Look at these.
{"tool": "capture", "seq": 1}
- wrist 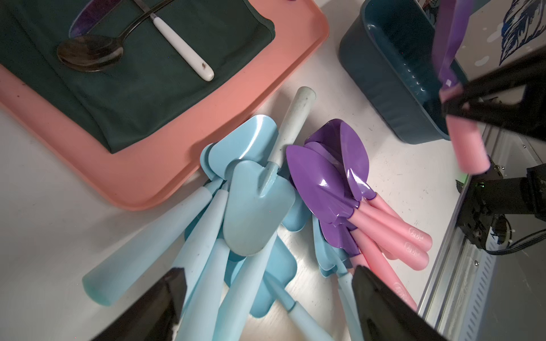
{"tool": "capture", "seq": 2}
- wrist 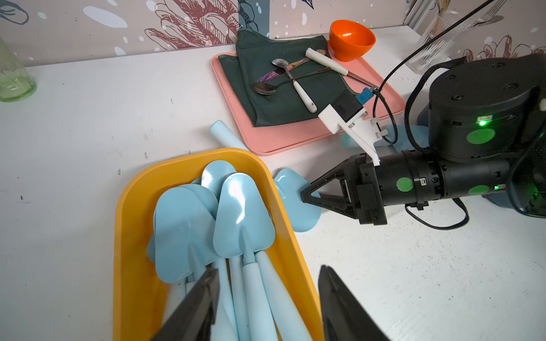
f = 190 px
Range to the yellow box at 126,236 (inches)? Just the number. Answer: 7.4
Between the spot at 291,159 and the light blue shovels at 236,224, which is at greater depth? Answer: spot at 291,159
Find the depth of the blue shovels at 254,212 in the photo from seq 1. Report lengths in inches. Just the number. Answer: 7.8
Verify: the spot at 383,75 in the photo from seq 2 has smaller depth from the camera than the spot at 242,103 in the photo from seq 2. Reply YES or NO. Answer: NO
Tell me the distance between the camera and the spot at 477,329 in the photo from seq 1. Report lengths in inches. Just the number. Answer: 12.7
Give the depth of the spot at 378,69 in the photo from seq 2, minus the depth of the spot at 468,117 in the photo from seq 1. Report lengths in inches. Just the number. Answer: 12.4
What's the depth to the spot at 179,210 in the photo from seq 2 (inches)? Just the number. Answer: 8.4
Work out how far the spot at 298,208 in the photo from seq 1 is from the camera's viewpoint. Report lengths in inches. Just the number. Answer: 9.5
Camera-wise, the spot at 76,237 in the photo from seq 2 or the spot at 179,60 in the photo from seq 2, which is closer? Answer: spot at 76,237 in the photo from seq 2
